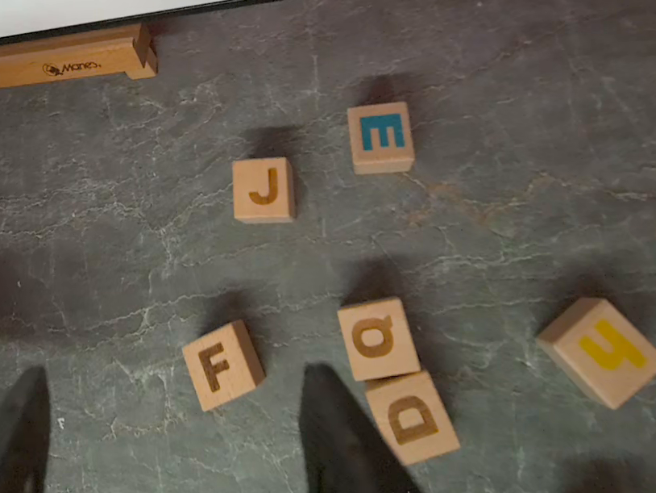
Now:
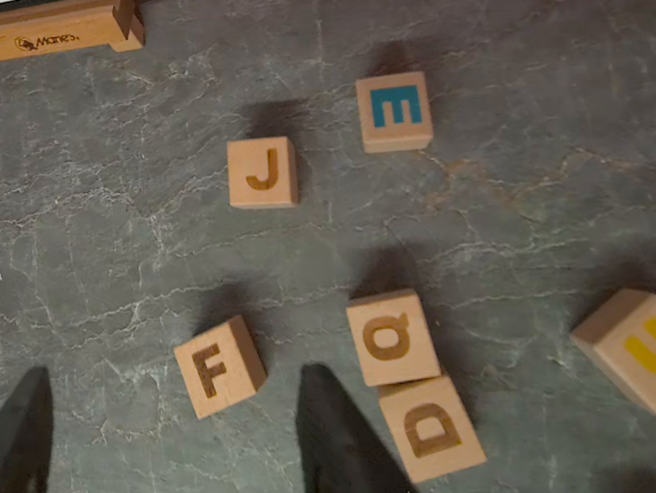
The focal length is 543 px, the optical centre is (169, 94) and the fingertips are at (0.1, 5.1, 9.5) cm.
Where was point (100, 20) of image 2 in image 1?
[120, 50]
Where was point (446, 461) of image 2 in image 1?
[424, 447]
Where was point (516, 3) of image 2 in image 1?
[489, 45]
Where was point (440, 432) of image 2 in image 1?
[420, 421]
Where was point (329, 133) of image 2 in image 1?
[323, 156]
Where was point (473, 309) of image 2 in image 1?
[451, 315]
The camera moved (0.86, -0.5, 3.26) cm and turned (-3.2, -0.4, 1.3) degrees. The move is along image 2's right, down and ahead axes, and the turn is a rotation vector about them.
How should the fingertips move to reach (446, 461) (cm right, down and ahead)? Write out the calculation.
Same point in image 1: (424, 447)
Lens distortion: small
Corrected for the turn = (424, 447) rotated by (3.2, 0.4, -1.3) degrees = (427, 401)
Disparity in y = 401 − 461 = -60 px
Pixels from centre = 401 − 94 = 307 px
Depth = (focal length × move down − pixels from centre × move ahead) ÷ disparity = (543 × (-0.5) − 307 × 3.26) ÷ (-60) = (-271.5 − 1000.82) ÷ (-60) = -1272.32 ÷ (-60) = 21.2 cm
Right of the camera ≈ 10.8 cm
Down from the camera ≈ 13.4 cm
From the fingertips = (right, down, depth) − fingertips = (10.8, 13.4, 21.2) − (0.1, 5.1, 9.5) = (10.7, 8.3, 11.7) cm
Between the fingers? no
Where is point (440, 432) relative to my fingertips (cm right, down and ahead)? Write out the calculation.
Same point in image 1: (420, 421)
Lens distortion: small
Corrected for the turn = (420, 421) rotated by (3.2, 0.4, -1.3) degrees = (424, 376)
Disparity in y = 376 − 432 = -56 px
Pixels from centre = 376 − 94 = 282 px
Depth = (focal length × move down − pixels from centre × move ahead) ÷ disparity = (543 × (-0.5) − 282 × 3.26) ÷ (-56) = (-271.5 − 919.32) ÷ (-56) = -1190.82 ÷ (-56) = 21.3 cm
Right of the camera ≈ 10.7 cm
Down from the camera ≈ 12.4 cm
From the fingertips = (right, down, depth) − fingertips = (10.7, 12.4, 21.3) − (0.1, 5.1, 9.5) = (10.6, 7.3, 11.8) cm
Between the fingers? no
